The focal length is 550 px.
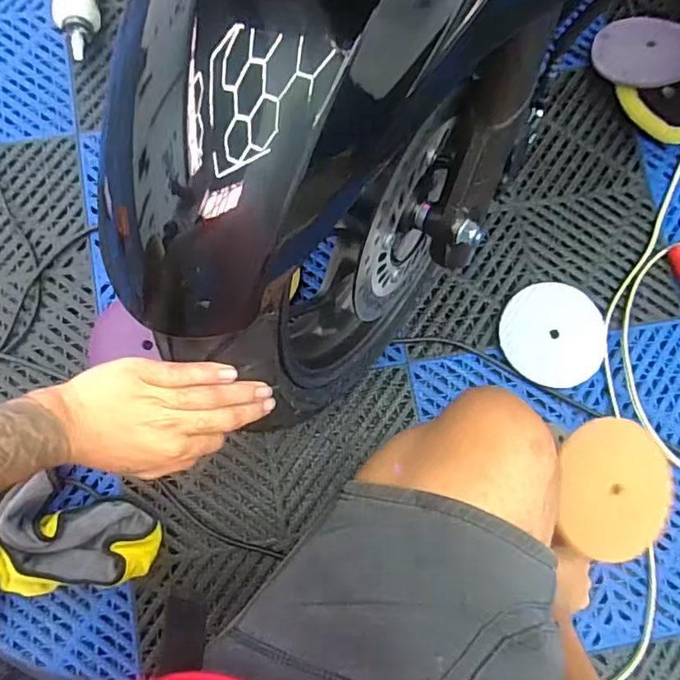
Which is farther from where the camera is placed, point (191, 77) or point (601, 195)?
point (601, 195)

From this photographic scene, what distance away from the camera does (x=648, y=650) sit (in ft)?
2.301

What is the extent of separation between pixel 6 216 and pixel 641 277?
89.5 cm

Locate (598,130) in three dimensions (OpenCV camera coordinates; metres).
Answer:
(0.378, -0.305, 0.861)

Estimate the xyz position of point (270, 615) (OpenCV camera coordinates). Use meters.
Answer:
(-0.054, 0.211, 0.400)

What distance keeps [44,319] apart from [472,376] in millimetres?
589

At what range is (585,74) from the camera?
2.833 feet

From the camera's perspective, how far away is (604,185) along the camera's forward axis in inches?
33.28

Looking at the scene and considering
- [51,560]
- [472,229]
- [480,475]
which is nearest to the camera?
[480,475]

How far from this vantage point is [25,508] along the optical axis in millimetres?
624

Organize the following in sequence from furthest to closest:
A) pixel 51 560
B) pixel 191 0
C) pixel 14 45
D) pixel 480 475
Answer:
pixel 14 45, pixel 51 560, pixel 480 475, pixel 191 0

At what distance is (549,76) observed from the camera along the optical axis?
0.478m

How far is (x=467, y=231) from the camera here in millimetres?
496

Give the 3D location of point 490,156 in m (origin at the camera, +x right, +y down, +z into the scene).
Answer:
(0.119, -0.146, 0.465)

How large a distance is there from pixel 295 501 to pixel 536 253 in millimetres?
489

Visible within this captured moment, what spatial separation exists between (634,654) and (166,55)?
2.722 feet

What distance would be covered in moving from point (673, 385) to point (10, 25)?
108.6 cm

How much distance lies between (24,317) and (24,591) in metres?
0.352

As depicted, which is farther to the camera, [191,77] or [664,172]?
[664,172]

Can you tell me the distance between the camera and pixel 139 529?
2.181ft

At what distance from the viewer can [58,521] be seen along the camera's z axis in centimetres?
64.6

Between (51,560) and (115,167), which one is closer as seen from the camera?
(115,167)

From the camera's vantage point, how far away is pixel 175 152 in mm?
311
